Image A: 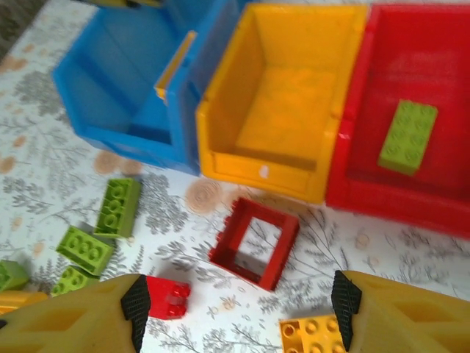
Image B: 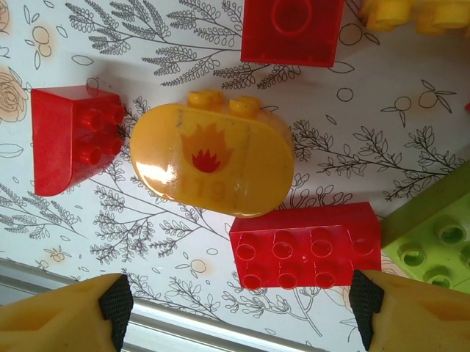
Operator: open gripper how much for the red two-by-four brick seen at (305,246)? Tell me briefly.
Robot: Probably around 3.5 cm.
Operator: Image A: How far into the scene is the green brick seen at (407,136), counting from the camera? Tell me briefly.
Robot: Approximately 25.3 cm.
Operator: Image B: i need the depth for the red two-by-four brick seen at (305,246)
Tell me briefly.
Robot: It's about 12.4 cm away.
